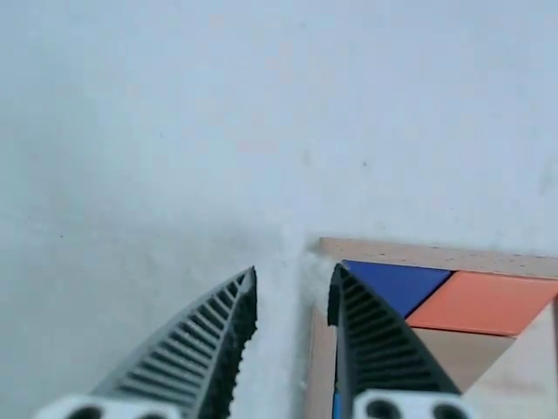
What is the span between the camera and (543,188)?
175 millimetres

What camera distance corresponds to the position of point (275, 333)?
0.523ft

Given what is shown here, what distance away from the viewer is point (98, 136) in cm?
17.4

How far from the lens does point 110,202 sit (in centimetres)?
16.8

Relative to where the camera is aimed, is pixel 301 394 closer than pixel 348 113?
Yes

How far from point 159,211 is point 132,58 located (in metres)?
0.072

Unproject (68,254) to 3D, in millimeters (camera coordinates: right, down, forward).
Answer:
(-83, 20, 164)

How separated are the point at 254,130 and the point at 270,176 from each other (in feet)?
0.074

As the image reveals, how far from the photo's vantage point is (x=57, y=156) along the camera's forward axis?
0.563 feet

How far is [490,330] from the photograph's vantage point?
15.6 centimetres

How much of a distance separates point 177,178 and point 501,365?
0.501ft

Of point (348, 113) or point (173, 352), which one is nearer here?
point (173, 352)

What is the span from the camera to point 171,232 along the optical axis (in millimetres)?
166

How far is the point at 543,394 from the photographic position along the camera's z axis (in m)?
0.157

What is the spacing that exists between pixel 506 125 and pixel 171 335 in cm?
16.9

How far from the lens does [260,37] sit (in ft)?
0.609

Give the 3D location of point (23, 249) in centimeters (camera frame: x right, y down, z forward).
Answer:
(-10.1, 1.8, 16.4)

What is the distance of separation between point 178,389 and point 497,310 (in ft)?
0.431

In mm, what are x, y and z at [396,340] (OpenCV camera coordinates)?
(31, 33, 97)

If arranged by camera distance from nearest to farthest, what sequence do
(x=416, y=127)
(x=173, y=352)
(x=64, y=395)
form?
(x=173, y=352), (x=64, y=395), (x=416, y=127)

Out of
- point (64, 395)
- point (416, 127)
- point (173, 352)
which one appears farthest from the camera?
point (416, 127)
